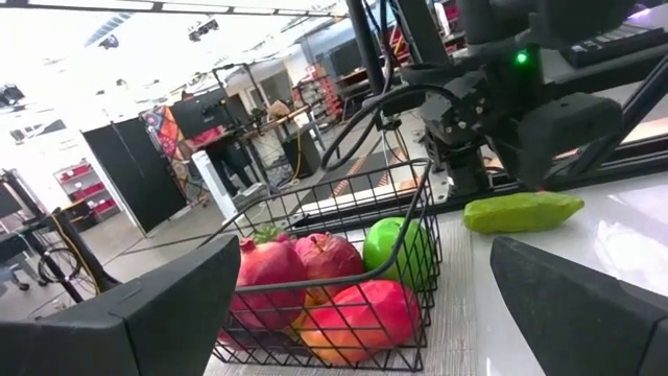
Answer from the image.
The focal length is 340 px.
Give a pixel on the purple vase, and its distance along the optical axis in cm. purple vase not found
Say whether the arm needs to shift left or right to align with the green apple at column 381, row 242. right
